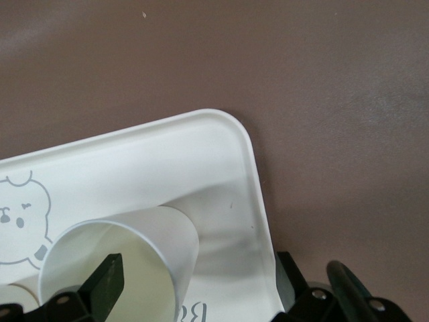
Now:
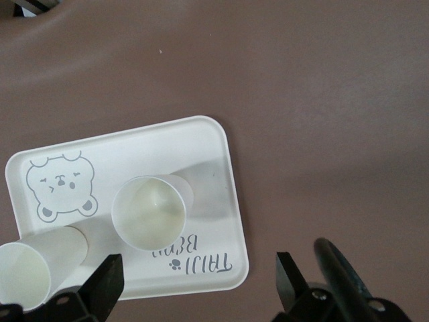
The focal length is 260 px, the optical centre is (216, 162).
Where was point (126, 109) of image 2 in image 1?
[95, 106]
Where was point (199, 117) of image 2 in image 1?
[205, 111]
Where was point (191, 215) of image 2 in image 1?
[196, 270]
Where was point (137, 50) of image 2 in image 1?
[110, 16]
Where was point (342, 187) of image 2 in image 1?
out of view
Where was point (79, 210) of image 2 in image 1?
[30, 260]
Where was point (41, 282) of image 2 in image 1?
out of view
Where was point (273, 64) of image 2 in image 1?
[326, 20]
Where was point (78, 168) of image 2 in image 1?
[29, 197]
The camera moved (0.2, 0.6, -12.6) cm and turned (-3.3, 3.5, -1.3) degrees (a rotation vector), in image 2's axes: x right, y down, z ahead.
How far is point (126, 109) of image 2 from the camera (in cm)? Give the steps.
Same point in image 1: (95, 106)
Lens distortion: small
Corrected for the turn = (95, 106) rotated by (3.3, -3.5, 1.3) degrees = (75, 85)
Disparity in x = 75 − 126 = -51 px
Pixels from centre = 75 − 216 = -141 px
Depth = (focal length × move right − pixels from centre × move ahead) ÷ disparity = (260 × 0.2 − (-141) × (-12.6)) ÷ (-51) = (52 − 1776.6) ÷ (-51) = -1724.6 ÷ (-51) = 33.8 cm
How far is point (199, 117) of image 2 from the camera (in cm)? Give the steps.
Same point in image 1: (205, 111)
Lens distortion: small
Corrected for the turn = (205, 111) rotated by (3.3, -3.5, 1.3) degrees = (190, 95)
Disparity in y = 95 − 117 = -22 px
Pixels from centre = 95 − 162 = -67 px
Depth = (focal length × move down − pixels from centre × move ahead) ÷ disparity = (260 × 0.6 − (-67) × (-12.6)) ÷ (-22) = (156 − 844.2) ÷ (-22) = -688.2 ÷ (-22) = 31.3 cm
